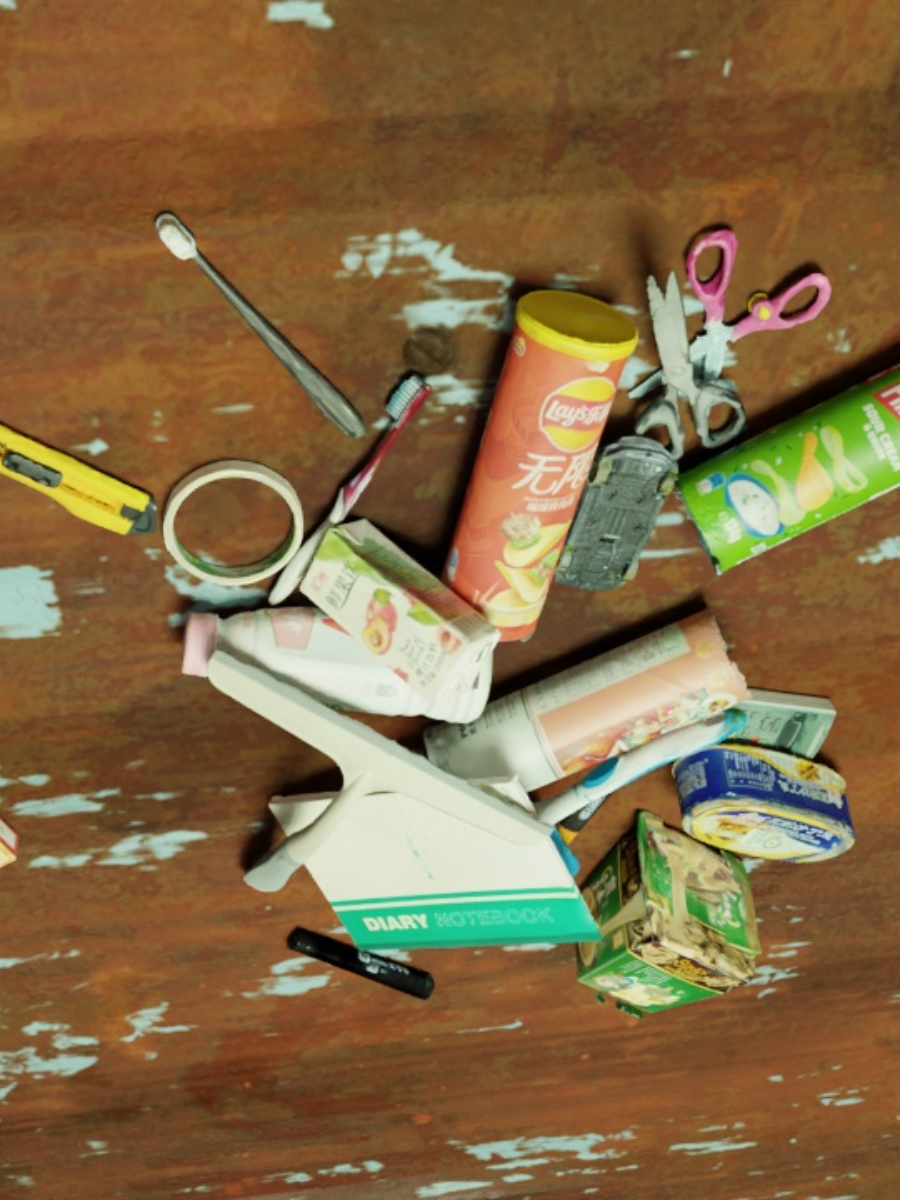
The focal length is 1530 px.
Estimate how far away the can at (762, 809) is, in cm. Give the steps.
Edge pixels: (677, 790), (852, 817)
True size across the view ≈ 13.0 cm
Size in the image = √((852 − 677)² + (817 − 790)²) = 177 px
Depth = focal length × true size / size in the image = 1530 × 13.0 / 177 = 112.4 cm
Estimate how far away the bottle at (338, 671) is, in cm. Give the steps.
Edge pixels: (185, 628), (489, 695)
True size across the view ≈ 20.2 cm
Size in the image = √((489 − 185)² + (695 − 628)²) = 311 px
Depth = focal length × true size / size in the image = 1530 × 20.2 / 311 = 99.4 cm
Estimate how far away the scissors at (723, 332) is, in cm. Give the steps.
Edge pixels: (626, 394), (822, 270)
True size across the view ≈ 13.8 cm
Size in the image = √((822 − 626)² + (394 − 270)²) = 232 px
Depth = focal length × true size / size in the image = 1530 × 13.8 / 232 = 91.0 cm
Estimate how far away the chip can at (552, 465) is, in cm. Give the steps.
Edge pixels: (592, 296), (479, 610)
True size across the view ≈ 20.2 cm
Size in the image = √((592 − 479)² + (610 − 296)²) = 334 px
Depth = focal length × true size / size in the image = 1530 × 20.2 / 334 = 92.5 cm
